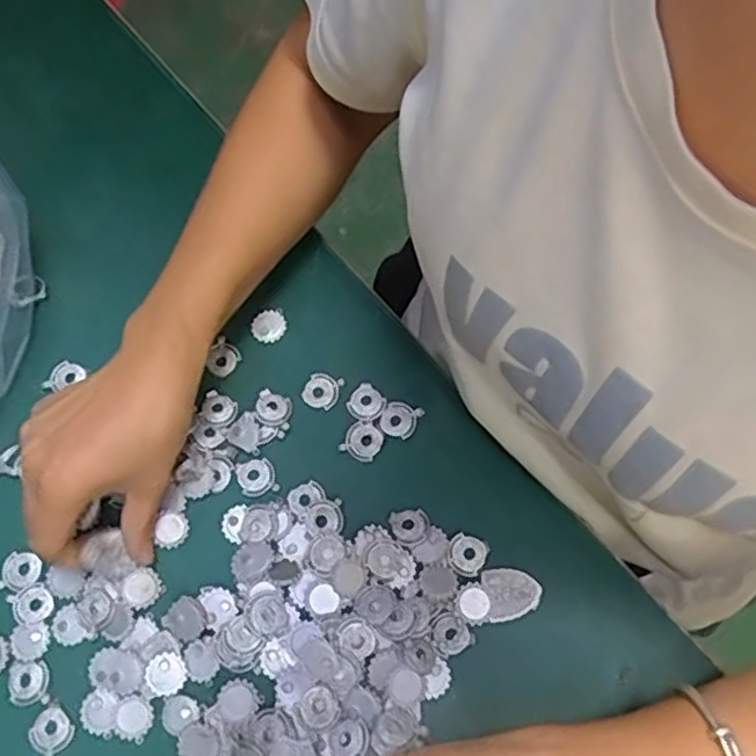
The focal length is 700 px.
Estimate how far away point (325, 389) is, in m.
0.419
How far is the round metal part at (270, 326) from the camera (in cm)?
43.7
